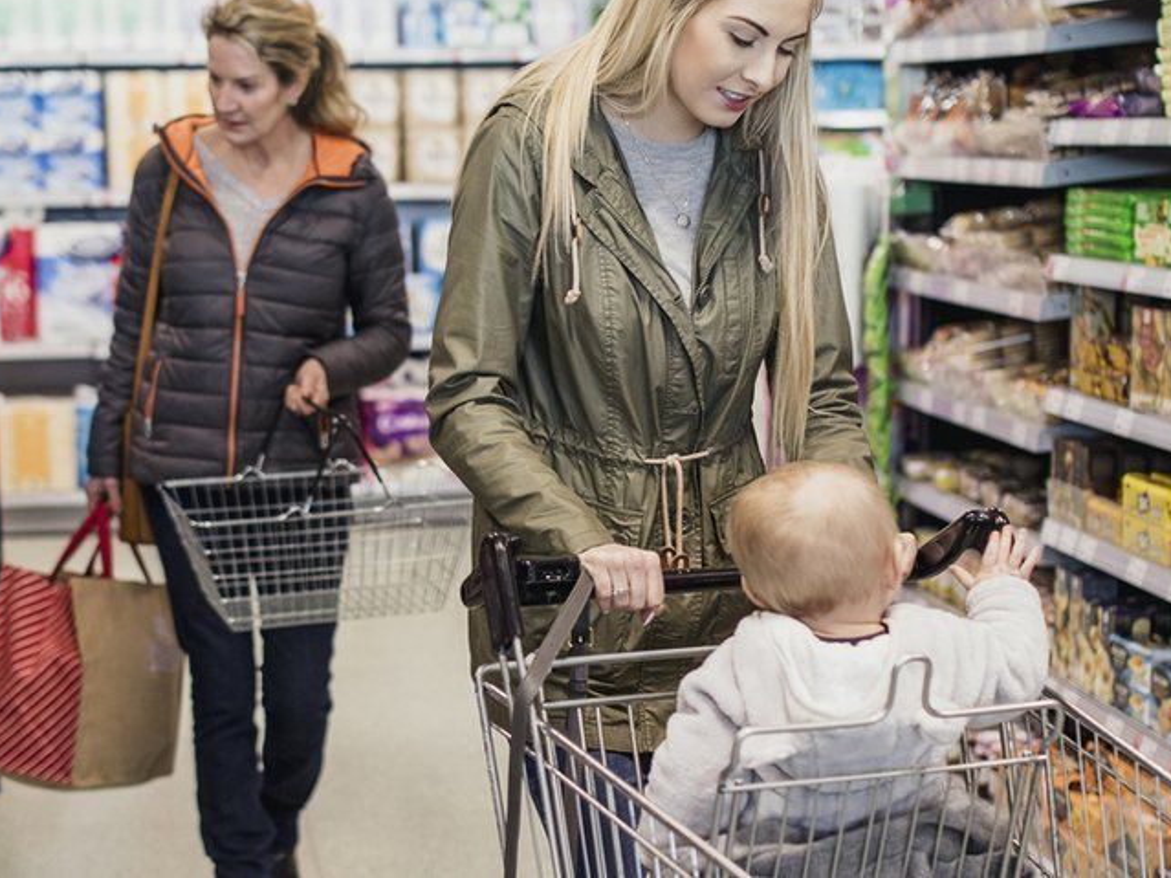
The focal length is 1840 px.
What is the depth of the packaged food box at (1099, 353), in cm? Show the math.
Endpoints: (1100, 289), (1096, 397)
Real size: about 23.2 cm
Size in the image = sqrt((1100 - 1096)^2 + (397 - 289)^2) = 108 px
Distance = focal length * real size / size in the image = 1840 * 23.2 / 108 = 395.3 cm
